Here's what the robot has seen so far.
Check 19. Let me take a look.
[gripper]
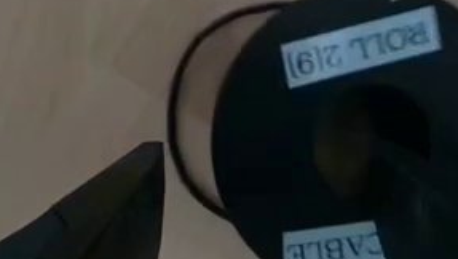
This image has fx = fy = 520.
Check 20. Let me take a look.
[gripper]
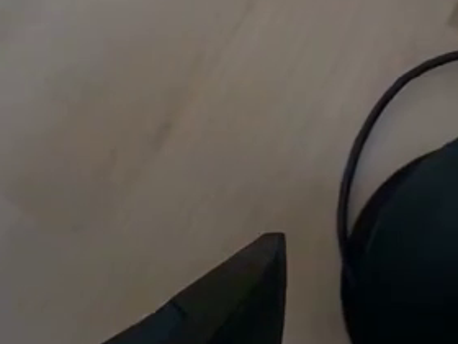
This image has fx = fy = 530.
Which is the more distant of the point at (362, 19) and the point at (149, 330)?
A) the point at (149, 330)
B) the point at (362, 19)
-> B
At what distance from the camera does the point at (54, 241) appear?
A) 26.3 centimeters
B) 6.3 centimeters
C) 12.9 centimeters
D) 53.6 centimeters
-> C
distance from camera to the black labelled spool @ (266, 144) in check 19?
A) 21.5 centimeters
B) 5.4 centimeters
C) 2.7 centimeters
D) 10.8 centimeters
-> D
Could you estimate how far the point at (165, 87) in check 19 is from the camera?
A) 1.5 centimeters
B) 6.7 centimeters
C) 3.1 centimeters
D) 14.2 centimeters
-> D
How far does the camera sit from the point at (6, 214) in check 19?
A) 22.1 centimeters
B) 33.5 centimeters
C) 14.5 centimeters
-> C
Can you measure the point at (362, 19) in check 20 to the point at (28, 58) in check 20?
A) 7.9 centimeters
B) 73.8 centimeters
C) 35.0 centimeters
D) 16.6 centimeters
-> A
